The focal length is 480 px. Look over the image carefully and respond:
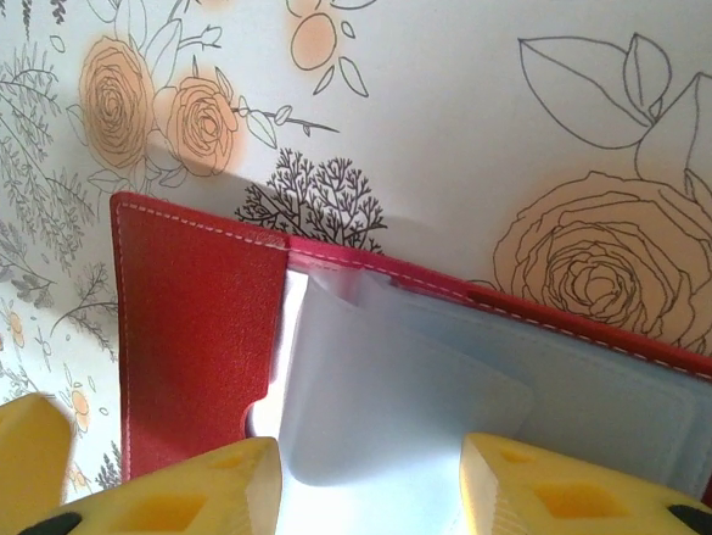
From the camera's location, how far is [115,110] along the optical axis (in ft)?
0.491

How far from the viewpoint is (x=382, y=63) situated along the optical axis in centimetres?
9.6

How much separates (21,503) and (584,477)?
112mm

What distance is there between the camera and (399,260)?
102 millimetres

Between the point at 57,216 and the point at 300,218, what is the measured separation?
0.400ft

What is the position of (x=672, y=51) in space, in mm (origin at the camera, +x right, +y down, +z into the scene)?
(47, -32, 70)

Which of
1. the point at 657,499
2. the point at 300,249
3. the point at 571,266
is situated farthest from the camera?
the point at 300,249

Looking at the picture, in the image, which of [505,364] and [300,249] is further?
[300,249]

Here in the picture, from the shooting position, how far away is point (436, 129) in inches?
3.64

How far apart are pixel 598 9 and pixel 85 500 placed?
0.350 feet

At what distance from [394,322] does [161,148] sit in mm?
92

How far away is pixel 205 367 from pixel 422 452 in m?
0.064

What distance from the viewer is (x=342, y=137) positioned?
105 millimetres

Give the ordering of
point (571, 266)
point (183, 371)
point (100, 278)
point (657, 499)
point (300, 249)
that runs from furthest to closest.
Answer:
point (100, 278)
point (183, 371)
point (300, 249)
point (571, 266)
point (657, 499)

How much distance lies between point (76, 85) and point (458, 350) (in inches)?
6.02

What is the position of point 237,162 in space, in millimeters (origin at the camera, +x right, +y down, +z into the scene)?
(-31, -27, 124)

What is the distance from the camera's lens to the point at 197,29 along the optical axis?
12.3 cm

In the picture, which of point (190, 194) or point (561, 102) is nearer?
point (561, 102)

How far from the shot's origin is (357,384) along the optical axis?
0.100 m

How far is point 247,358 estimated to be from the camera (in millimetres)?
120

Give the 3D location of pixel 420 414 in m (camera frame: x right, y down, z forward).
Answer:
(0.013, 0.030, 0.095)

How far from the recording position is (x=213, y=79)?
4.86 inches

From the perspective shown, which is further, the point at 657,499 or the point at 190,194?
the point at 190,194
